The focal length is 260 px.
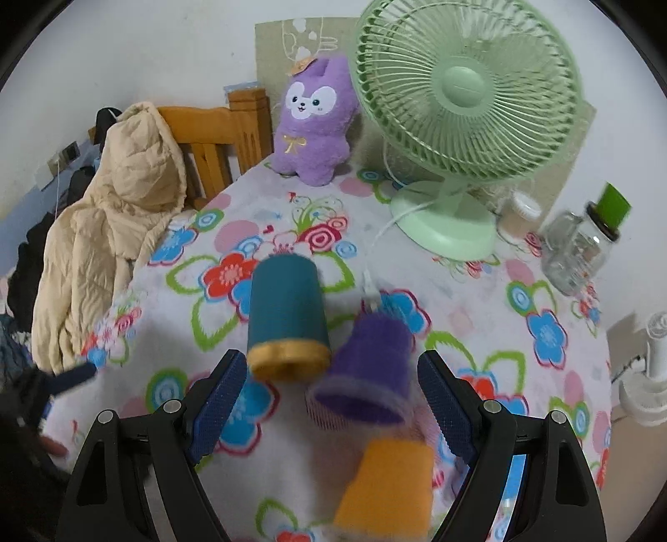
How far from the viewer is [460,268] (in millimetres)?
304

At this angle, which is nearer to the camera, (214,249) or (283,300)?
(283,300)

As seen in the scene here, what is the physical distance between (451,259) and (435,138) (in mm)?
172

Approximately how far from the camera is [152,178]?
0.450m

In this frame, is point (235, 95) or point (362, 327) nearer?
point (362, 327)

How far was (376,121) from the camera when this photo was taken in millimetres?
226

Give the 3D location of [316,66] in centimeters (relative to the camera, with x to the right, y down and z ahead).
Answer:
(-2.3, -34.5, 29.5)

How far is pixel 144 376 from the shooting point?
0.664ft

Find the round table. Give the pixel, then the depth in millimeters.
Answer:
[466,292], 282 millimeters

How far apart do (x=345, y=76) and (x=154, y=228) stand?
52.1 centimetres

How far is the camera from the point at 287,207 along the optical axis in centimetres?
36.2

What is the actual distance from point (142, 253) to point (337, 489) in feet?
1.790

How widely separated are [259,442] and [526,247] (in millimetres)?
470

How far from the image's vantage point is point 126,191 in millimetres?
409

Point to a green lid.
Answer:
(613, 206)

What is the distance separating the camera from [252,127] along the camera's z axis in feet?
1.344

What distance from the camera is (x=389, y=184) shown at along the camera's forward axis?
0.413 metres

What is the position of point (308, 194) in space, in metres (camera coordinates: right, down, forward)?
(-0.036, -0.141, 0.384)
